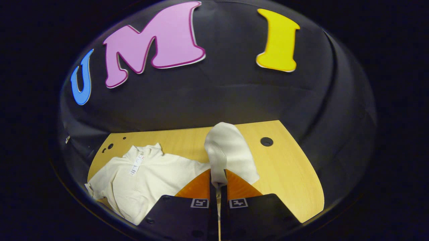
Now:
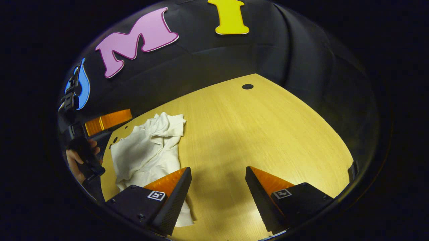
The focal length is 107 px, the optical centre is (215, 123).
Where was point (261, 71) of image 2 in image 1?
[286, 119]
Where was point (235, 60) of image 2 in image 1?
[263, 102]
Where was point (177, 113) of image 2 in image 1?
[179, 153]
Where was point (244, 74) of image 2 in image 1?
[266, 119]
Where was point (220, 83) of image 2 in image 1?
[237, 125]
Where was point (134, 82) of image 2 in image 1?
[139, 101]
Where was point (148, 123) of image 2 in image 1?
[147, 150]
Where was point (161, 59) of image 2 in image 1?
[175, 83]
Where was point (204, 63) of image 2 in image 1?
[228, 100]
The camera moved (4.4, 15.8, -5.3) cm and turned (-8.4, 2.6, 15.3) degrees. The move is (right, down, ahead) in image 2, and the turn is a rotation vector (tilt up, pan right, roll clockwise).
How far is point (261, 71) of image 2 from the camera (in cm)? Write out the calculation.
Match in image 1: (286, 119)
Lens distortion: too large to triangulate
Depth by eye ~ 53.2 cm
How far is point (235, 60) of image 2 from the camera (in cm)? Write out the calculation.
Match in image 1: (263, 102)
Lens distortion: too large to triangulate
Depth by eye ~ 44.9 cm
